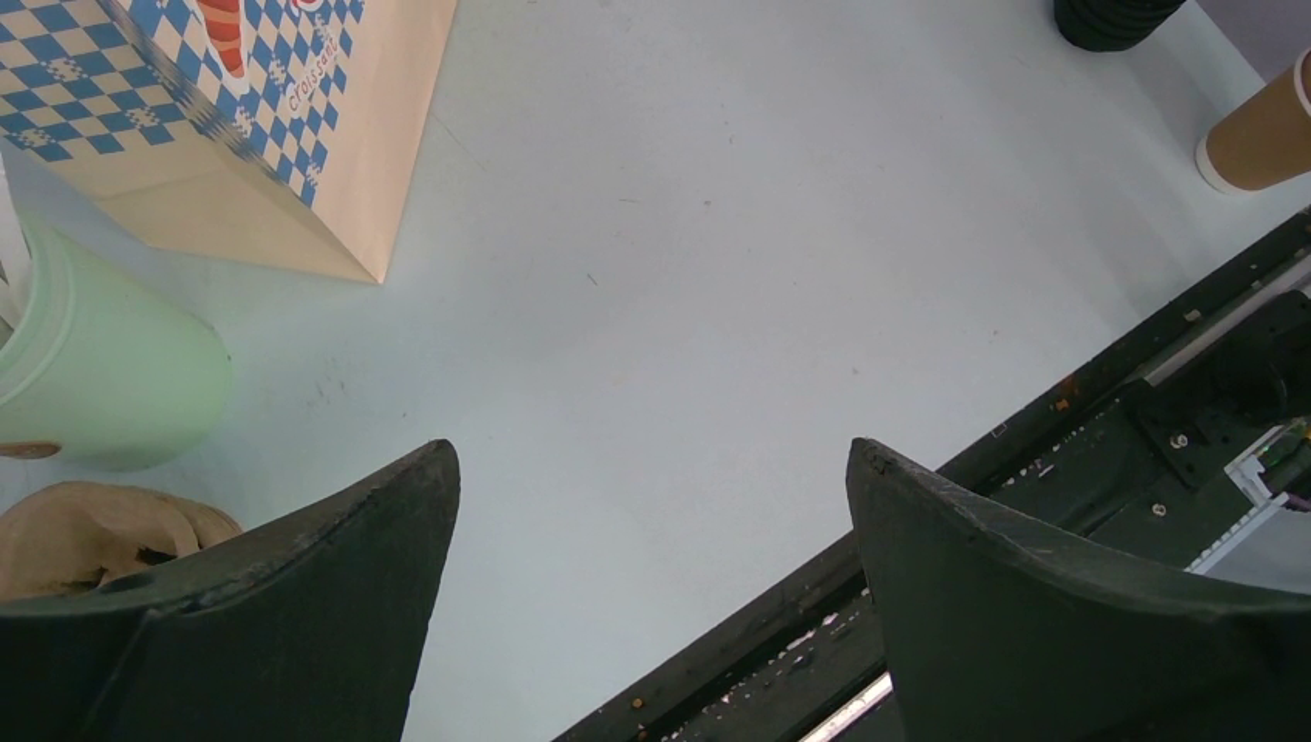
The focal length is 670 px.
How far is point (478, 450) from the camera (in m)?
0.424
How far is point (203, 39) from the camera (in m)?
0.253
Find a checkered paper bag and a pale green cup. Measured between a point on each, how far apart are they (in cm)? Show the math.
Checkered paper bag: pixel (263, 108), depth: about 29.4 cm
Pale green cup: pixel (108, 371), depth: about 31.0 cm
Gap across the image: about 14.4 cm
Depth gap = 31.0 - 29.4 = 1.6 cm
Straight-line distance = sqrt(gap across the image^2 + depth gap^2) = sqrt(14.4^2 + 1.6^2) = 14.5 cm
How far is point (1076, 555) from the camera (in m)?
0.082
